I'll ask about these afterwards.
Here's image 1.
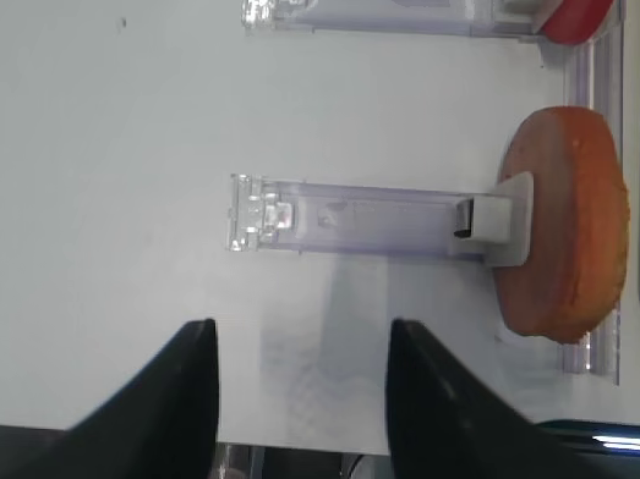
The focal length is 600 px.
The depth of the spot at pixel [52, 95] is 29.7 centimetres.
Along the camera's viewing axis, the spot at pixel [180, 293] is 29.4 centimetres out.
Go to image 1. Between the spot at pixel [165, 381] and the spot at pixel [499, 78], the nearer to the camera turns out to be the spot at pixel [165, 381].
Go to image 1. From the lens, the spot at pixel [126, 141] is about 29.7 centimetres away.
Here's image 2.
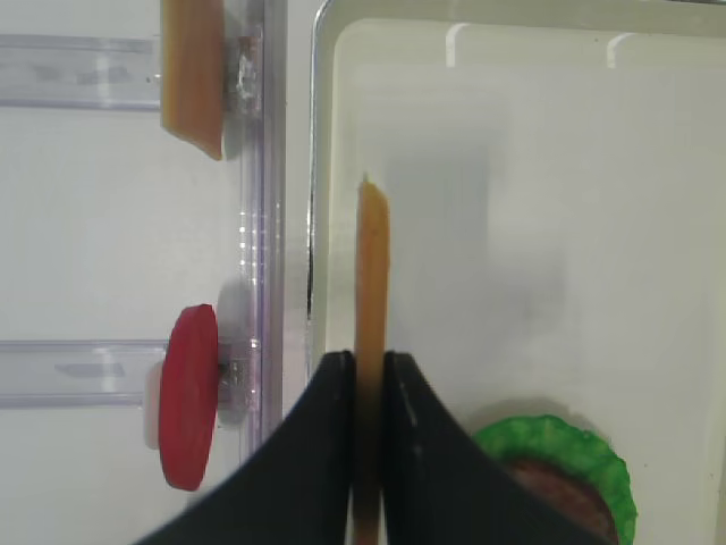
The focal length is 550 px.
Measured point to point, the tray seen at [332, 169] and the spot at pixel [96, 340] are 14.9 centimetres apart.
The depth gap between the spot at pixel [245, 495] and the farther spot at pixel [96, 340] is 21.9 centimetres.
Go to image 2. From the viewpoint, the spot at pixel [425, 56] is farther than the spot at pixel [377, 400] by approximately 18.6 centimetres.
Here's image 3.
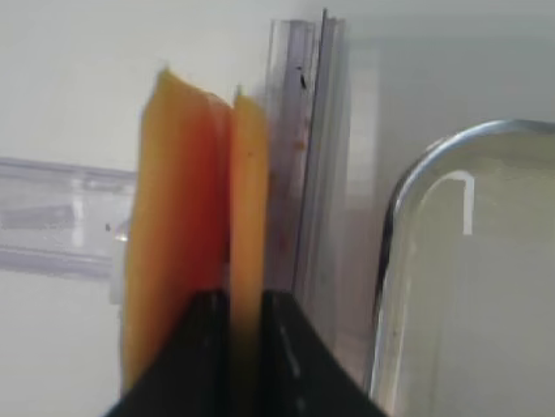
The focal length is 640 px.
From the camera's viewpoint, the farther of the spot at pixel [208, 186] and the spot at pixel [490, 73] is the spot at pixel [490, 73].
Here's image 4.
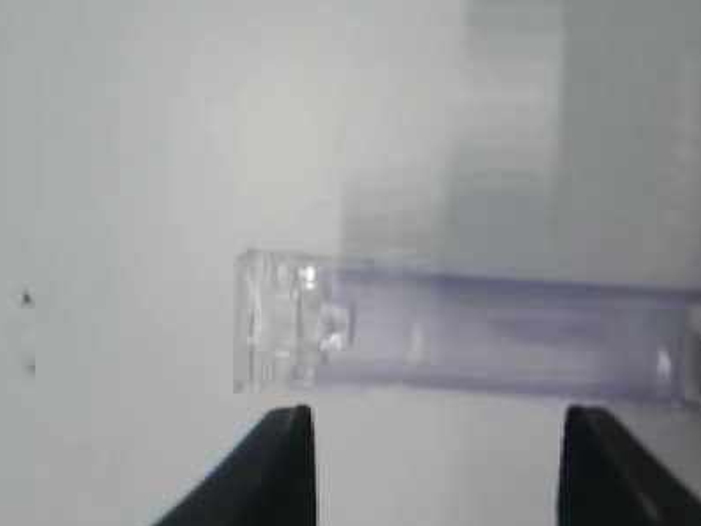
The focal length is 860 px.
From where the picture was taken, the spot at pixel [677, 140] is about 22.8 centimetres away.
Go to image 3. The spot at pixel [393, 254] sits 19.0 centimetres from the camera.
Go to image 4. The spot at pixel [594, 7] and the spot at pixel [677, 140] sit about 4.2 centimetres from each other.
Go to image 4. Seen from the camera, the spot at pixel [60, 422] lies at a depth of 26.8 centimetres.
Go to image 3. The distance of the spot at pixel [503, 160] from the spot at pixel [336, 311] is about 6.5 centimetres.
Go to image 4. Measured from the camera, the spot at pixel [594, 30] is 22.4 centimetres away.
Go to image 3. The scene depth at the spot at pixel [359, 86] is 18.5 centimetres.
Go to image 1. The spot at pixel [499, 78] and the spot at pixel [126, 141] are 19.0 centimetres apart.
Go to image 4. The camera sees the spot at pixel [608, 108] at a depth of 22.8 centimetres.
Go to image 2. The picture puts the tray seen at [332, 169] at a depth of 28.6 centimetres.
